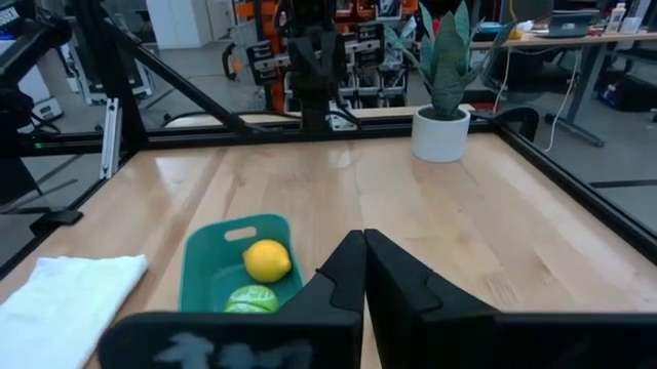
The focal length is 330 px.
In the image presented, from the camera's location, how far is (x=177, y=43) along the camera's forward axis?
197.38 inches

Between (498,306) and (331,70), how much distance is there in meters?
0.327

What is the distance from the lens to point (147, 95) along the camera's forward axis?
327.4 cm

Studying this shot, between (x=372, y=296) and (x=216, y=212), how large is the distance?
0.418 metres

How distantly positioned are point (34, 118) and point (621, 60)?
4534mm

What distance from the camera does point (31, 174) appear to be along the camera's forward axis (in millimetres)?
2269

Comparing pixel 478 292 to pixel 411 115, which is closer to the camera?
pixel 478 292

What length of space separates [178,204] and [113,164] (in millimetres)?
194

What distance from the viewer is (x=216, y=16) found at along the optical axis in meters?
5.087

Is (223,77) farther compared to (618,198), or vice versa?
(223,77)

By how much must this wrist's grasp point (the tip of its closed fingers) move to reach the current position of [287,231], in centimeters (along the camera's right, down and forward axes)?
(-5.5, 2.8, 24.1)

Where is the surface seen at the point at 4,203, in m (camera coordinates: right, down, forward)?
(-1.962, 0.102, 1.987)

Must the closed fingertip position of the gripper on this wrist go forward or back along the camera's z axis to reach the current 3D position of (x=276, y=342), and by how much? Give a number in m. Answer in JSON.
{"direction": "back", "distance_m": 0.075}

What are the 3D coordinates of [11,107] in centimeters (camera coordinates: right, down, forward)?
(-58.7, -14.7, 60.8)

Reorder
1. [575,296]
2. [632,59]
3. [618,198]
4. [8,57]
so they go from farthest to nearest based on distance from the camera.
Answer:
1. [632,59]
2. [618,198]
3. [8,57]
4. [575,296]

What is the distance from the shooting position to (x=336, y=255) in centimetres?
8.3

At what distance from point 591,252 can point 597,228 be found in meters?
0.055

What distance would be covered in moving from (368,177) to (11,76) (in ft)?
2.226

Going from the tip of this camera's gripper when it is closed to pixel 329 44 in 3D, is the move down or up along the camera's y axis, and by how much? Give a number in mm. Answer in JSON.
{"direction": "up", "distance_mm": 197}

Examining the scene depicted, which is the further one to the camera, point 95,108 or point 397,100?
point 95,108

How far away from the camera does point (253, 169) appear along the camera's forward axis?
575 millimetres

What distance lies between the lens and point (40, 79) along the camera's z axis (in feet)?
10.547

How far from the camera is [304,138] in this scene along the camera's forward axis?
661 millimetres

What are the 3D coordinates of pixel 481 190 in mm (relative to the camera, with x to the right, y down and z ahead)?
(224, 5, 489)

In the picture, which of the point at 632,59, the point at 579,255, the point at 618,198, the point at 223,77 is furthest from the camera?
the point at 223,77

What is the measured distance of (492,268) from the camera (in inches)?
14.15

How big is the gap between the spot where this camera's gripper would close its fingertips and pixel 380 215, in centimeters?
34.4
